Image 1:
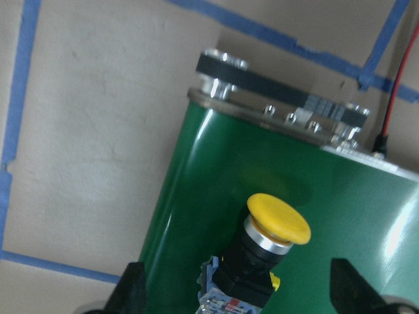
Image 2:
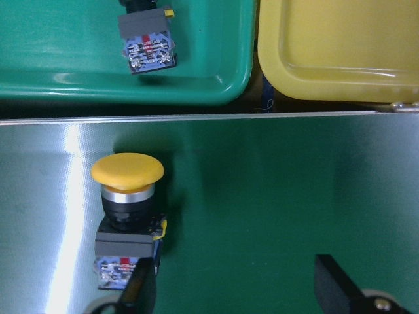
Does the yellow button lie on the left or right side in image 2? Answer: left
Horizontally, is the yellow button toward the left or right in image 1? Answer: right
